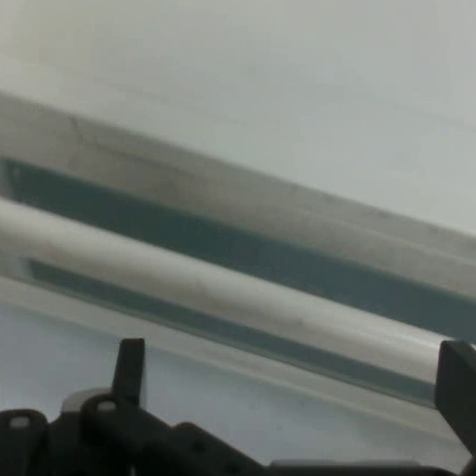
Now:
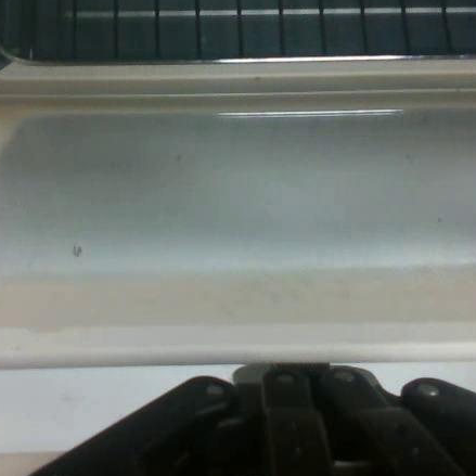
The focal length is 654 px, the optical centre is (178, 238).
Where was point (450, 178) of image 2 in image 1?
[295, 450]
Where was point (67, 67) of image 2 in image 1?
[57, 295]
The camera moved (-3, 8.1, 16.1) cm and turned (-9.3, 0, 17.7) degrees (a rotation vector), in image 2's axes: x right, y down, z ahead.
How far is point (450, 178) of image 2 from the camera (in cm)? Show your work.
Match in image 1: (295, 450)
Lens distortion: small
With the camera's turn undone = (295, 450) rotated by (9.3, 0, -17.7) degrees = (332, 296)
Parallax in x = 332 - 450 = -118 px
Pixels from centre = 332 - 178 = 154 px
Depth = (focal length * move right - pixels from centre * move ahead) / parallax = (654 * (-3) - 154 * 16.1) / (-118) = (-1962 - 2479.4) / (-118) = -4441.4 / (-118) = 37.6 cm
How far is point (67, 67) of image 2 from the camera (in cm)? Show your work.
Match in image 1: (57, 295)
Lens distortion: small
With the camera's turn undone = (57, 295) rotated by (9.3, 0, -17.7) degrees = (64, 224)
Parallax in y = 224 - 67 = 157 px
Pixels from centre = 224 - 238 = -14 px
Depth = (focal length * move down - pixels from centre * move ahead) / parallax = (654 * 8.1 - (-14) * 16.1) / 157 = (5297.4 - (-225.4)) / 157 = 5522.8 / 157 = 35.2 cm
